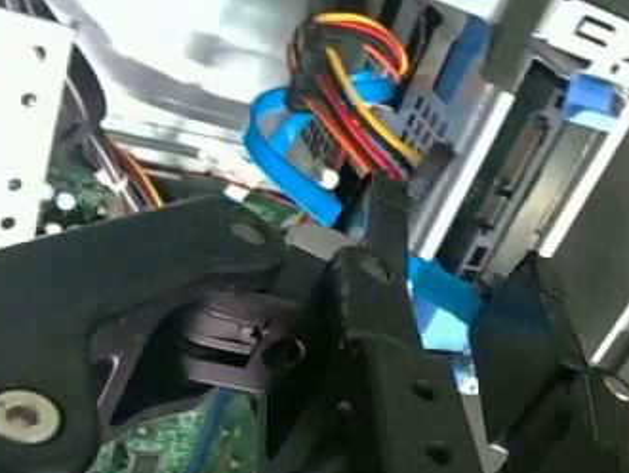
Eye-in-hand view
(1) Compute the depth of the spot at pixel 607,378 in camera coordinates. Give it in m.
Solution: 0.122 m.
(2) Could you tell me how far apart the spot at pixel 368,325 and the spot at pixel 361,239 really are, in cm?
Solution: 3.2 cm.
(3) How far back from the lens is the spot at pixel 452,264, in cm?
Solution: 24.1 cm.
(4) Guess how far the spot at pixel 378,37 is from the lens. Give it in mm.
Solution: 243 mm.
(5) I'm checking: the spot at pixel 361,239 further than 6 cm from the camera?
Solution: Yep.
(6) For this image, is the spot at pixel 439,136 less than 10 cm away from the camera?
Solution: Nope.
